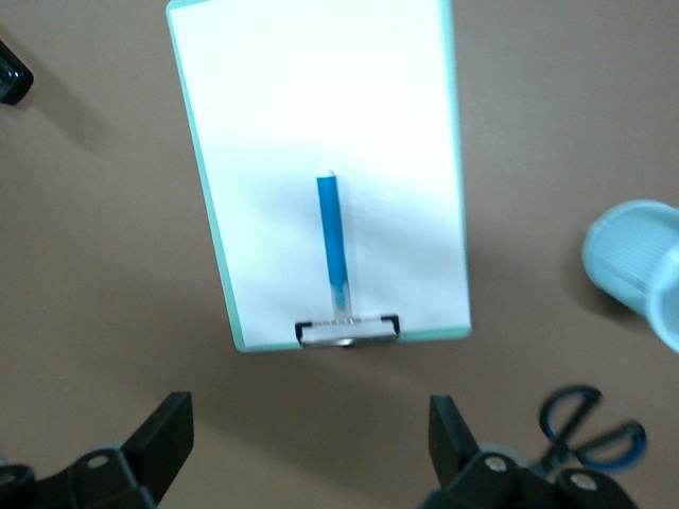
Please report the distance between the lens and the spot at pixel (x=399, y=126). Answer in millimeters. About 331 mm.
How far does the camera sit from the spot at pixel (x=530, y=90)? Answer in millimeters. About 314 mm.
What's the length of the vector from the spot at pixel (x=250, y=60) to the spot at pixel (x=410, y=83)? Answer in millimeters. About 130 mm.
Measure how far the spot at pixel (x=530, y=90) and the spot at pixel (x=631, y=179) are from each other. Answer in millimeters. About 107 mm.
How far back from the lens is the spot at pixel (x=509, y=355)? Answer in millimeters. About 368 mm.
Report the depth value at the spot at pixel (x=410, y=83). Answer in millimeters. About 322 mm.
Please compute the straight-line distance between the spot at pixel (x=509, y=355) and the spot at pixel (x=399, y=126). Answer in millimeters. About 224 mm.
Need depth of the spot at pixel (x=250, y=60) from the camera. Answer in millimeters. About 333 mm.
